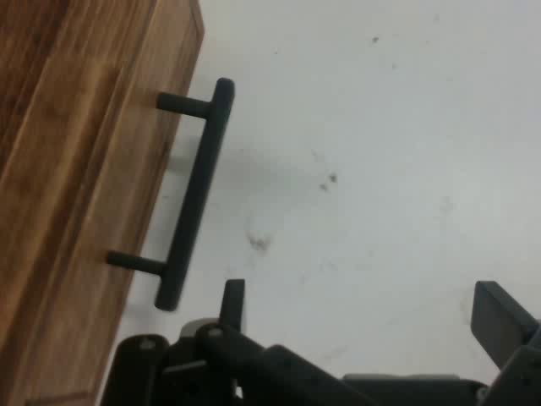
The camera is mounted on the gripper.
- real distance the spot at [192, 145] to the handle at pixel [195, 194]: 104 mm.
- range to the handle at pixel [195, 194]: 363 mm.
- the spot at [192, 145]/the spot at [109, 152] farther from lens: The spot at [192, 145].
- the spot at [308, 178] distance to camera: 444 mm.
